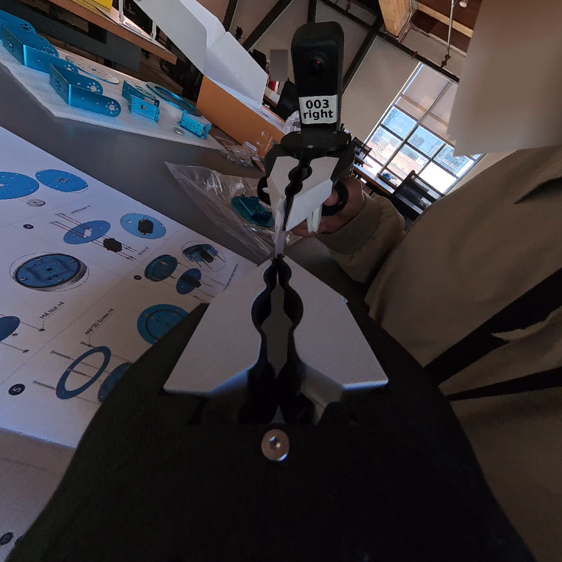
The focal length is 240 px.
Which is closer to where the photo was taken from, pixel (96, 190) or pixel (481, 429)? pixel (481, 429)
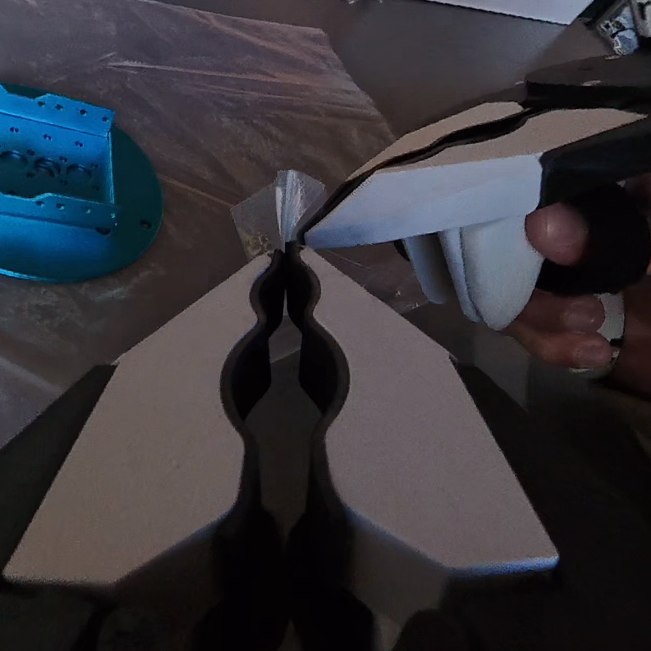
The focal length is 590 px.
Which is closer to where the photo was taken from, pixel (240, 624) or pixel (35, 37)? pixel (240, 624)
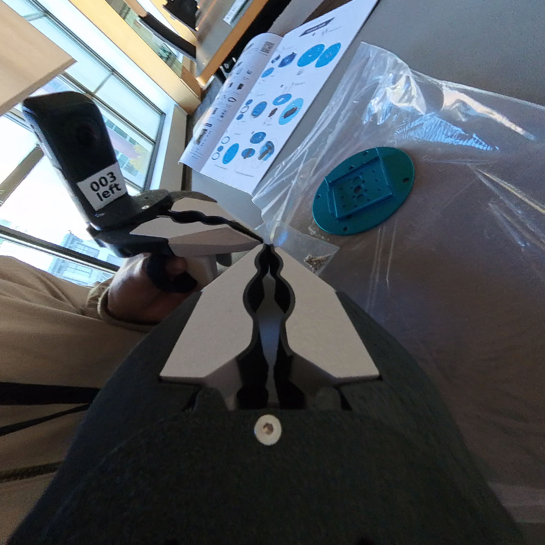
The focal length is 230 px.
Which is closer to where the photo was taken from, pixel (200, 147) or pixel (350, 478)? pixel (350, 478)
